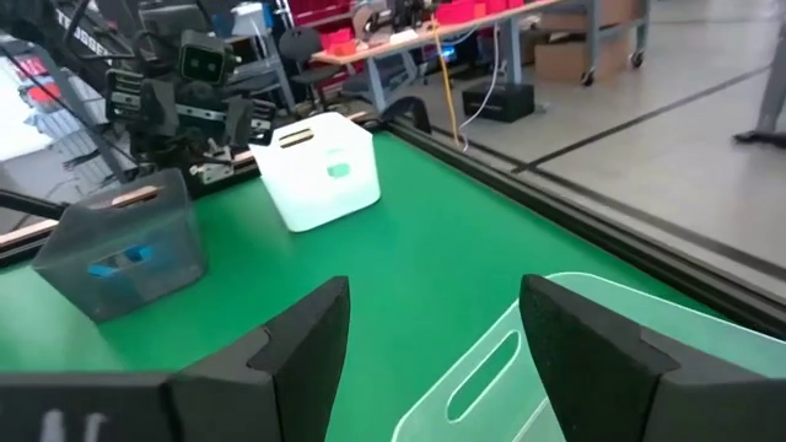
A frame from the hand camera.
the housing located at 74,411 z-depth (centimeters): 3.6
sideways alignment to the housing located at 74,411 (centimeters; count right as positive): -3.9
